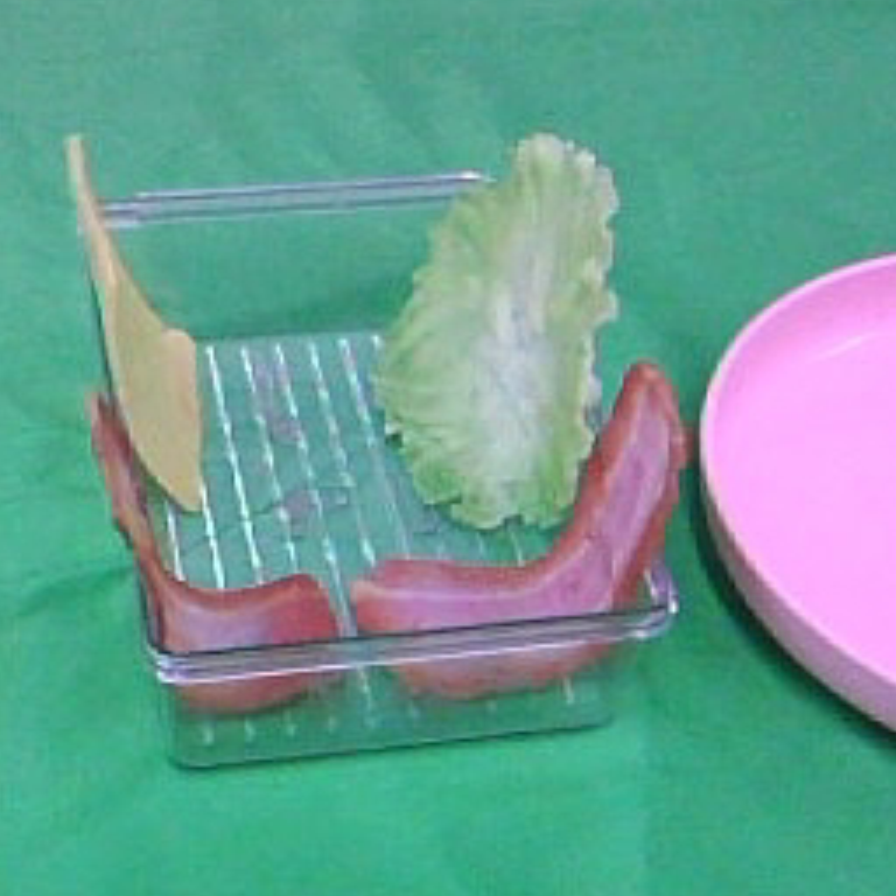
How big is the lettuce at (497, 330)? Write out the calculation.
Physical span ≈ 11.0 cm
Endpoints: (460, 519), (537, 135)
Span in the image = √((537 − 460)² + (519 − 135)²) = 392 px
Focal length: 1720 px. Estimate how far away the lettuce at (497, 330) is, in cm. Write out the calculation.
Depth = focal length × physical span ÷ span in the image = 1720 × 11.0 ÷ 392 = 48.3 cm
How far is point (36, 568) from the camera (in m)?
0.492
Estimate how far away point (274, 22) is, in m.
0.688
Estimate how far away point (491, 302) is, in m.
0.487
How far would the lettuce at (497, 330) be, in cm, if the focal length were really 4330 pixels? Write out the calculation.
Depth = focal length × physical span ÷ span in the image = 4330 × 11.0 ÷ 392 = 121.5 cm
